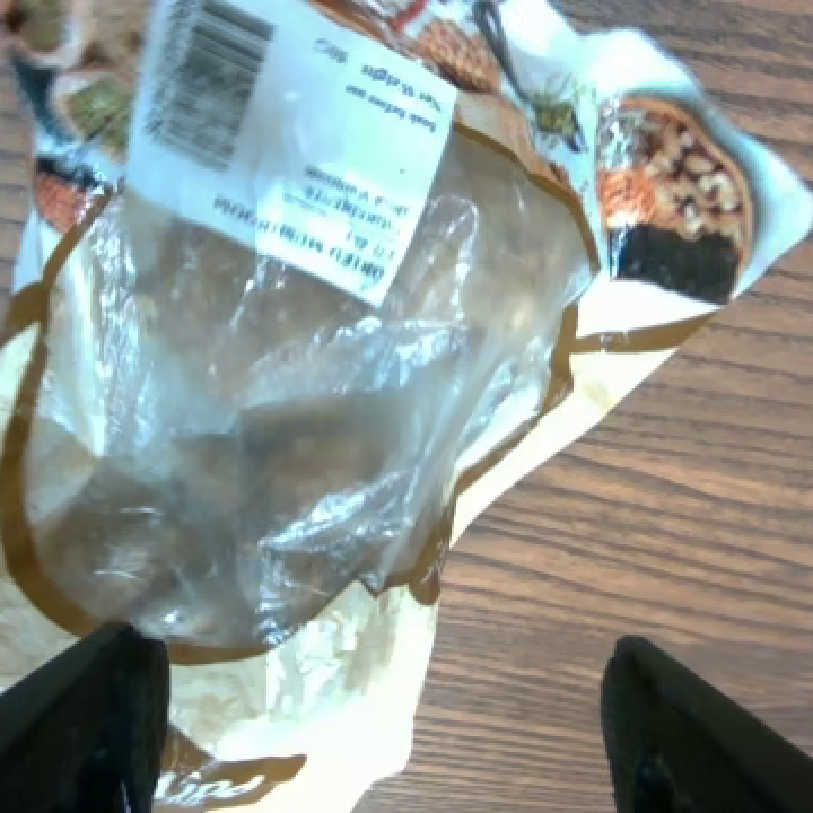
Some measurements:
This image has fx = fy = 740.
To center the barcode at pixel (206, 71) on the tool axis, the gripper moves 27 mm to the left and 69 mm up.
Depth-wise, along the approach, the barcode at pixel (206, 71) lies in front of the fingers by 55 mm.
